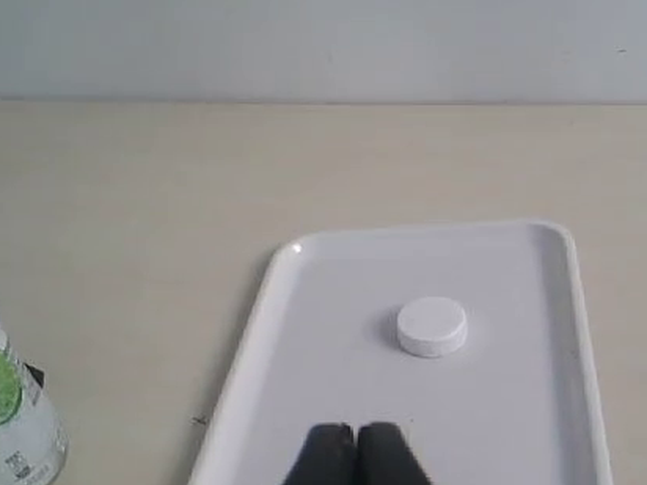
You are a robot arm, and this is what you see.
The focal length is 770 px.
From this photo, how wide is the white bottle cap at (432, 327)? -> Roughly 3.9 centimetres.
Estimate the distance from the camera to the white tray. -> Its depth is about 39.1 centimetres.
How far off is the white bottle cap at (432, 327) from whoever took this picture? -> The depth is 43.3 centimetres.
